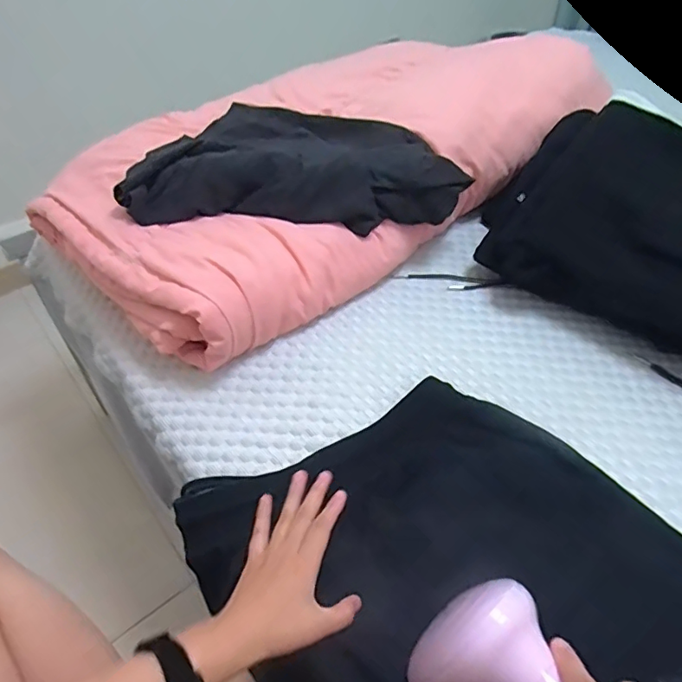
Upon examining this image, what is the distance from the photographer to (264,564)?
1.520 ft

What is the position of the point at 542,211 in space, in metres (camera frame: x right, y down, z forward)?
(0.271, -0.174, 0.716)

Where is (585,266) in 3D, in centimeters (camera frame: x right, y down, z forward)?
(32.4, -9.9, 70.6)

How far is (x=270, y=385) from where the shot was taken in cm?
63.7

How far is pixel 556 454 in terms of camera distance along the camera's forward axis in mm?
552

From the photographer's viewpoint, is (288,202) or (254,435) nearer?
(254,435)

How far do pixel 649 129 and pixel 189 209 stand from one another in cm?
58.8

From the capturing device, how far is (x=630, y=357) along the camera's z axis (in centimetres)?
65.7

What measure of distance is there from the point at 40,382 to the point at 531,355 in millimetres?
1242

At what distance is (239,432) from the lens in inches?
23.52

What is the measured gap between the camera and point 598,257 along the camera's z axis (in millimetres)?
698

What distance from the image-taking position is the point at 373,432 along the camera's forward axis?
0.58 metres

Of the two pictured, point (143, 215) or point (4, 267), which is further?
point (4, 267)

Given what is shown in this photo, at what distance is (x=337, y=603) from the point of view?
454 mm

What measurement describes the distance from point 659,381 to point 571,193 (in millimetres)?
263

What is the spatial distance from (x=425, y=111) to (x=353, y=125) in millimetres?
107

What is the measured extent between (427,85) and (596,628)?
75.0 centimetres

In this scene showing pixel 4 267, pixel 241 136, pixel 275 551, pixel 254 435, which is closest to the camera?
pixel 275 551

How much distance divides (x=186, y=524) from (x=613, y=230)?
62.1 centimetres

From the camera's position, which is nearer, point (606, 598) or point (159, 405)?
point (606, 598)

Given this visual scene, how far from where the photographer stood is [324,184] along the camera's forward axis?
66.0 cm

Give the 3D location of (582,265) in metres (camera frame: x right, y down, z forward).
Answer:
(0.320, -0.101, 0.708)

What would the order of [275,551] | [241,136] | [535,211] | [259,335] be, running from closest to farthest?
[275,551]
[259,335]
[535,211]
[241,136]
